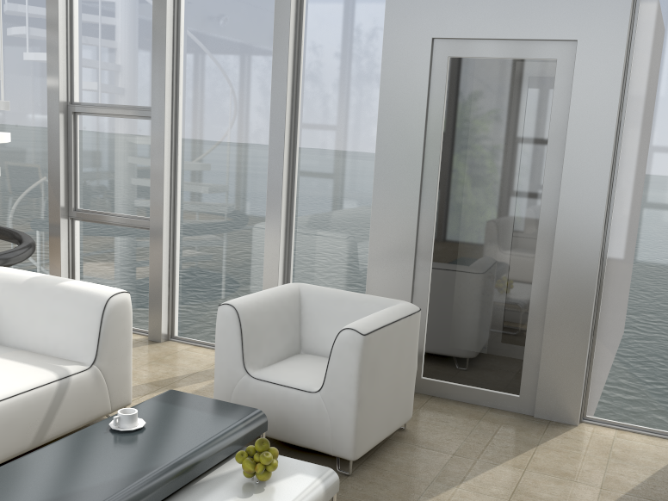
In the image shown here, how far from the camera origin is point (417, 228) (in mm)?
4518

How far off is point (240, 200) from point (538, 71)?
2.10m

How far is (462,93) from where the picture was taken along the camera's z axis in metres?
4.34

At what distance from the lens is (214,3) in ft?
16.6

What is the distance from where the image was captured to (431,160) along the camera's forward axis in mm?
4453

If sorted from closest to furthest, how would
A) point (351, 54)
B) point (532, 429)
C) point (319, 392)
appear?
point (319, 392)
point (532, 429)
point (351, 54)

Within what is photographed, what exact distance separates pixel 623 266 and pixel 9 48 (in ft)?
15.2

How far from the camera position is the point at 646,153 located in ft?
13.3

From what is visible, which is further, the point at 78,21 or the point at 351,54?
the point at 78,21

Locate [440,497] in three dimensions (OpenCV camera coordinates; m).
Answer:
(0.47, 1.09, 3.31)

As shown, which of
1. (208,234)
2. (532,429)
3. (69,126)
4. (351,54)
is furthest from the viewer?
(69,126)

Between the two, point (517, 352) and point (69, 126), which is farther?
point (69, 126)

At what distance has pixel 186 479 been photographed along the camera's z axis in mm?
2666

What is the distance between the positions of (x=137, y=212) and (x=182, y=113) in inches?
31.5

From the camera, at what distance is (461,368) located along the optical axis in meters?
4.53

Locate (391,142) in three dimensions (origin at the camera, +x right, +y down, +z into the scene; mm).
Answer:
(339, -636, 4525)

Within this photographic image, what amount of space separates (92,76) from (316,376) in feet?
10.1

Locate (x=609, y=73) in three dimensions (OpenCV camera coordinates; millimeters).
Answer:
(1434, -922, 3974)

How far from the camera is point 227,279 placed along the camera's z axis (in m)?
5.26

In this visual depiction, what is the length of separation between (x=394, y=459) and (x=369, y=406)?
38cm

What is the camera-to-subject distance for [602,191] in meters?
4.05

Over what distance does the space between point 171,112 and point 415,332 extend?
8.07 ft

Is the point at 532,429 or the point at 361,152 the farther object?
the point at 361,152
